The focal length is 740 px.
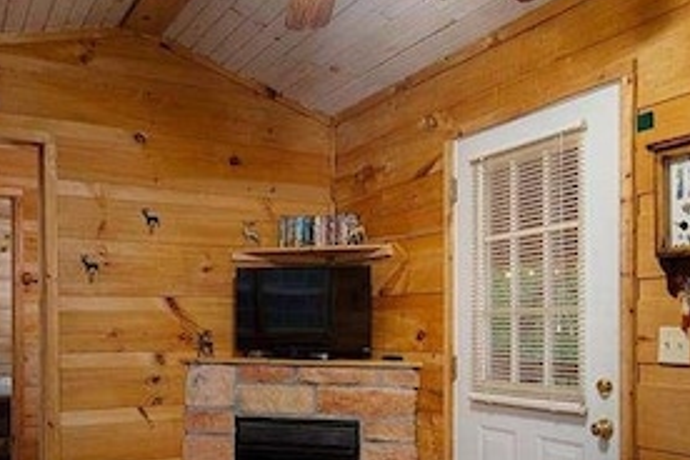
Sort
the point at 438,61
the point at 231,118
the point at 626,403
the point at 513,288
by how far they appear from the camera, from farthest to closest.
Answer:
1. the point at 231,118
2. the point at 438,61
3. the point at 513,288
4. the point at 626,403

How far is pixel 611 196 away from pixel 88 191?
8.45ft

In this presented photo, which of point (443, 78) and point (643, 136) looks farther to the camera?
point (443, 78)

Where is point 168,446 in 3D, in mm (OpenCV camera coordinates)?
(-939, 1161, 3859)

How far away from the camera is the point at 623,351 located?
8.08 feet

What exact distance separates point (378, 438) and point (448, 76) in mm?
1771

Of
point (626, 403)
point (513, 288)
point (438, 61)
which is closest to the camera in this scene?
point (626, 403)

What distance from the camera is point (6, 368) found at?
639cm

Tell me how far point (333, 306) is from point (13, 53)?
6.47ft

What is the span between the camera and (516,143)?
3075 millimetres

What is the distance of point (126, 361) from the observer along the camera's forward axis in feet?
12.6

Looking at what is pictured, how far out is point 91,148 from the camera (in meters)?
3.92

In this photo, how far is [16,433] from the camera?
4.88 metres

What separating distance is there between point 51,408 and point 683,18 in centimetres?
320

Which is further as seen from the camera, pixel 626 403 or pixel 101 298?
pixel 101 298

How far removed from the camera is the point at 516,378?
117 inches

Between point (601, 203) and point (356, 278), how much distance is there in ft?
5.02

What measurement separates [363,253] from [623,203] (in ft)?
5.27

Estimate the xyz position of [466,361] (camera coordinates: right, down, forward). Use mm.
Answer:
(551, 598, 3260)

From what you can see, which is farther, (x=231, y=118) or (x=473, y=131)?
(x=231, y=118)

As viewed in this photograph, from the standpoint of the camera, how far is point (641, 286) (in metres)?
2.45

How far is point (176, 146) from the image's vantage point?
4.12 metres

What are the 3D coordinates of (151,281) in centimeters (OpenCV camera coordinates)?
(-102, 29, 395)
